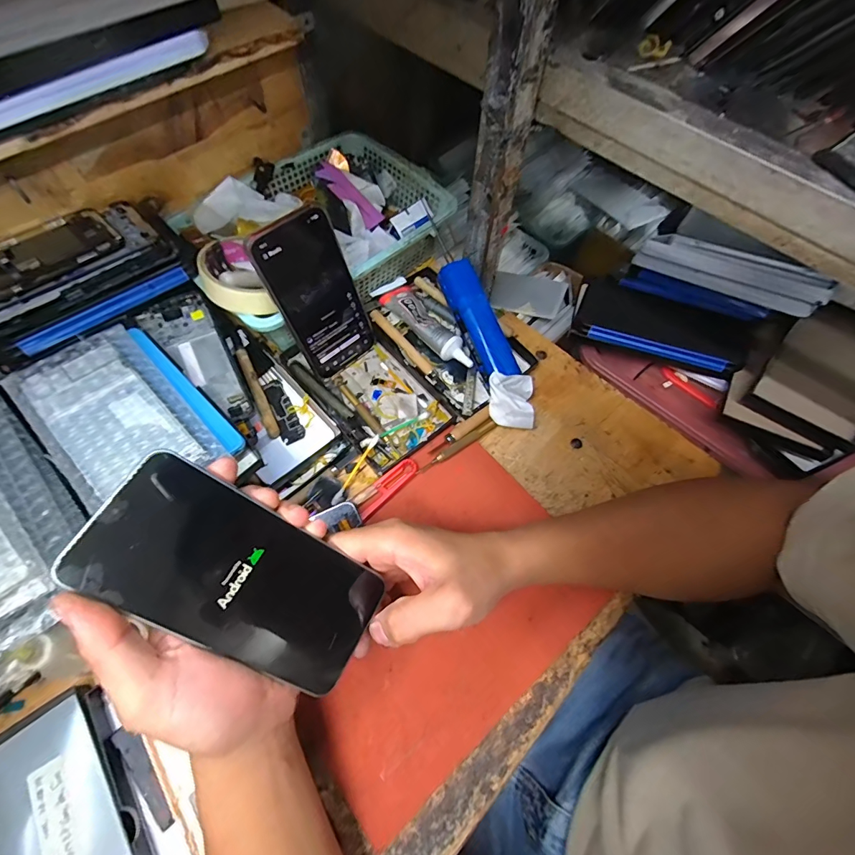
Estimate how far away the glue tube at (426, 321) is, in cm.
45.4
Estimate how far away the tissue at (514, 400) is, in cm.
41.3
